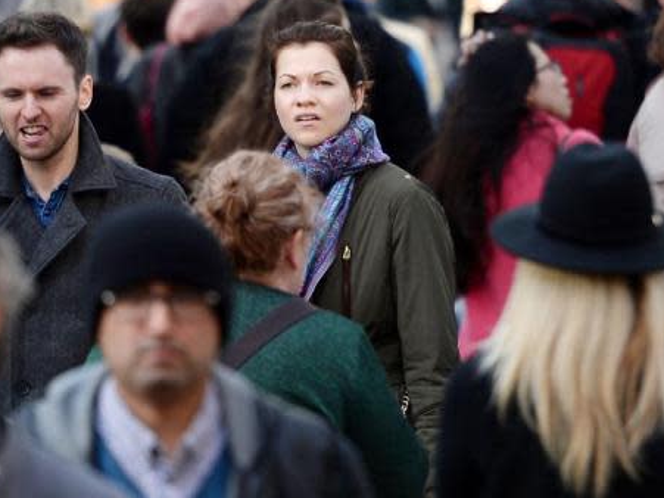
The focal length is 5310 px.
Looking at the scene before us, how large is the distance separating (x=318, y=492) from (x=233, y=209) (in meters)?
2.69

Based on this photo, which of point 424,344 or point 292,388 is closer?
point 292,388

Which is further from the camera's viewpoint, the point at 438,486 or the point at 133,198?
the point at 133,198

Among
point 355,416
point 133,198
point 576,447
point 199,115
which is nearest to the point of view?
point 576,447

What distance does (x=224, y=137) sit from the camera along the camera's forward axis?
57.9 ft

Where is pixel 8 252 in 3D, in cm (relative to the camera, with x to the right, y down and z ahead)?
(-46, 1, 748)

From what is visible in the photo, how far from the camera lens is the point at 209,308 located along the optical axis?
30.6 ft

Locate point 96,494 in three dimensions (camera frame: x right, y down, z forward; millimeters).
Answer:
(-338, 352, 7639)

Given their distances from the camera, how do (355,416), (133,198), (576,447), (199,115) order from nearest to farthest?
(576,447)
(355,416)
(133,198)
(199,115)

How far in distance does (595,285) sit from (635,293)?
0.28 feet

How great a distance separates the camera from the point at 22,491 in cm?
749

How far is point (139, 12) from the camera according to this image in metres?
23.5

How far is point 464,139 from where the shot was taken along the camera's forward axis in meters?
17.2

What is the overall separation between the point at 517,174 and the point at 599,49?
126 inches

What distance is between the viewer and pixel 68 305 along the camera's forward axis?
13476 mm

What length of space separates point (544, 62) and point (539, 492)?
756 centimetres

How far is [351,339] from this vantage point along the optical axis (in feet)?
38.8

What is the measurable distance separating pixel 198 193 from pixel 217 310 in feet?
9.82

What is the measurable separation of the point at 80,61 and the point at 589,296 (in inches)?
184

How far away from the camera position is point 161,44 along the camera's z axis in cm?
2284

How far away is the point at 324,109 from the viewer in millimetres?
15483

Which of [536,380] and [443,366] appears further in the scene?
[443,366]

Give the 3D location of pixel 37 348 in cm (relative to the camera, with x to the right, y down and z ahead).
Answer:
(-74, 25, 1339)
